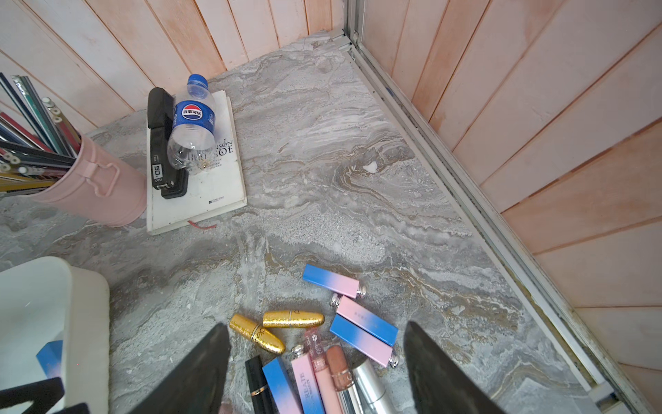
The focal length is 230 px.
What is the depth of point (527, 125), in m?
0.27
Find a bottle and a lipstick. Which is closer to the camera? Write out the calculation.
Bottle: pixel (191, 137), depth ≈ 32.4 cm
Lipstick: pixel (249, 328), depth ≈ 28.0 cm
Comparison: 28.0 < 32.4
Closer to the camera: lipstick
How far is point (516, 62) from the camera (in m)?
0.26
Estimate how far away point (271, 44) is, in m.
0.48
